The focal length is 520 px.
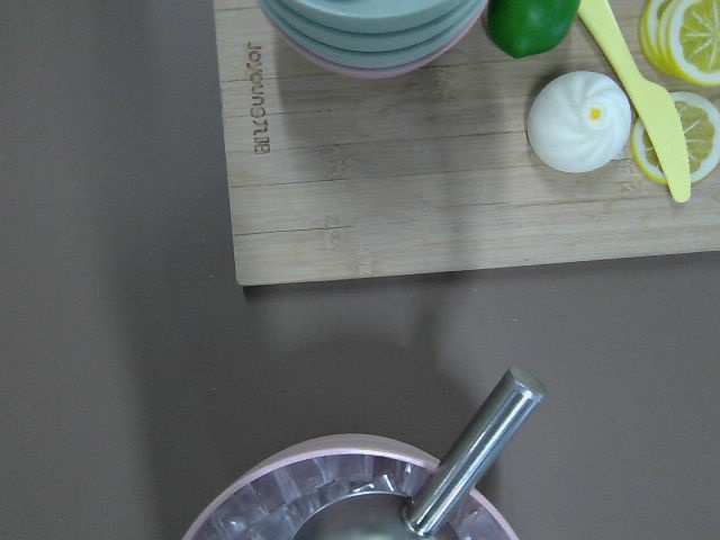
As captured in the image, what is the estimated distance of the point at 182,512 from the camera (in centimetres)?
35.9

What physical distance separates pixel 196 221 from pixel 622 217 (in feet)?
0.913

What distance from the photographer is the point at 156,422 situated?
0.356 m

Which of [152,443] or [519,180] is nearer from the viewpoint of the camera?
[519,180]

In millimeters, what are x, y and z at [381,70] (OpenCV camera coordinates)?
(11, -104, 273)

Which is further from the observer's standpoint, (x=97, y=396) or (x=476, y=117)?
(x=97, y=396)

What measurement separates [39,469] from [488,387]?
314 mm

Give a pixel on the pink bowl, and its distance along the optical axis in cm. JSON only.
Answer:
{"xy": [258, 495], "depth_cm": 27.6}

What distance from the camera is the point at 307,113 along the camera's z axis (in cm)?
32.9

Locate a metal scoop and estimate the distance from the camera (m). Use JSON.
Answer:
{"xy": [473, 468], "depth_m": 0.235}

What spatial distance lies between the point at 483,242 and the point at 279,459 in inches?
7.07

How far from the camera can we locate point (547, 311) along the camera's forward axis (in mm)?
346

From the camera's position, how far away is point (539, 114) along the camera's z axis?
1.018ft

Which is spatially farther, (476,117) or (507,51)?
(476,117)

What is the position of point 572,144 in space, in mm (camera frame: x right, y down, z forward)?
(122, -72, 302)

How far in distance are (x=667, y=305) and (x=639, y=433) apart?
88 mm

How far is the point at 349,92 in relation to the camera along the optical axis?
1.076 ft

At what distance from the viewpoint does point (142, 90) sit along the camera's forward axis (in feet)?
1.130

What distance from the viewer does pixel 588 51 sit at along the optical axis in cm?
32.5
